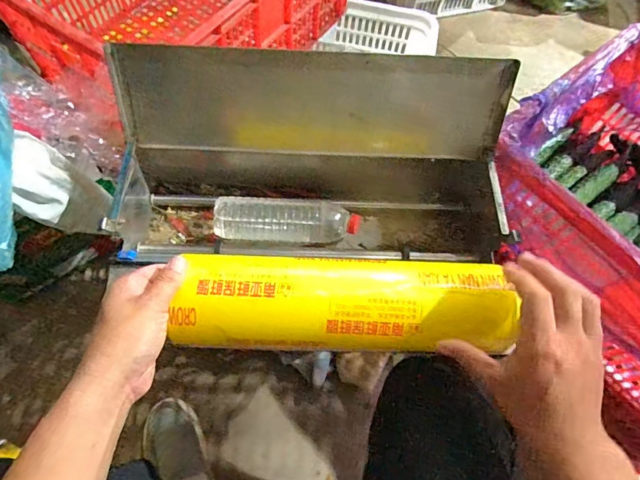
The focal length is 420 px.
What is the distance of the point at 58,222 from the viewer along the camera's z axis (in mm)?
639

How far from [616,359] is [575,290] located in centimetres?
41.6

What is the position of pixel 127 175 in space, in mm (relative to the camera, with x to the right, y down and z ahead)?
(-252, -84, 544)

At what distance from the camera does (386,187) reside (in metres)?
0.683

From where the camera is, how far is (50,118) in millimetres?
634

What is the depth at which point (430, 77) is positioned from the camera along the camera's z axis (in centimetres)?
53.3

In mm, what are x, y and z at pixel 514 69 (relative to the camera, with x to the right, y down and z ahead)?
(243, -214, 519)

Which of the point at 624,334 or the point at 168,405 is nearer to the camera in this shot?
the point at 624,334

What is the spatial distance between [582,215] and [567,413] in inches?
11.62

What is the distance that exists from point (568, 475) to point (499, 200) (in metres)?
0.322

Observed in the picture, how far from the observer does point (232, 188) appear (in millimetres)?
699

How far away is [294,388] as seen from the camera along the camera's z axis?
866 millimetres

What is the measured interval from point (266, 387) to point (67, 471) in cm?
56.9

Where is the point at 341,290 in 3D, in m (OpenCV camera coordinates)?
(0.022, 0.050, 0.417)

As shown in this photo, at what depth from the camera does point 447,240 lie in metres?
0.661

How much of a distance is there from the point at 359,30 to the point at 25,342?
105.6 cm

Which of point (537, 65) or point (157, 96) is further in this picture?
point (537, 65)

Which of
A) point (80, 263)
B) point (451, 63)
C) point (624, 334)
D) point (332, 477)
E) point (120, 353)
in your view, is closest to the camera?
point (120, 353)

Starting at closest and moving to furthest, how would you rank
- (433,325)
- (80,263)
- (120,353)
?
(120,353), (433,325), (80,263)

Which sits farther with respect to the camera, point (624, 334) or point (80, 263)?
point (80, 263)

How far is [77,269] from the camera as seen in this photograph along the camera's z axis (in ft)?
3.000

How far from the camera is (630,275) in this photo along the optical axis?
525 mm

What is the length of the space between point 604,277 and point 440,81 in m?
0.343
